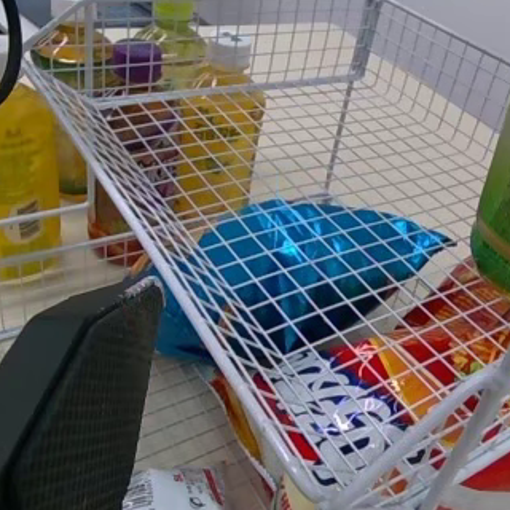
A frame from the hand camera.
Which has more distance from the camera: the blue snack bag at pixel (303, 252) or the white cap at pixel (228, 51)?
the white cap
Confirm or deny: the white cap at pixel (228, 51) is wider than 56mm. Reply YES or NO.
NO
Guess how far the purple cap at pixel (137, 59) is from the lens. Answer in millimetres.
around 327mm
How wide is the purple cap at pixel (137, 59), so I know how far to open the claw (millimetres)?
around 25mm
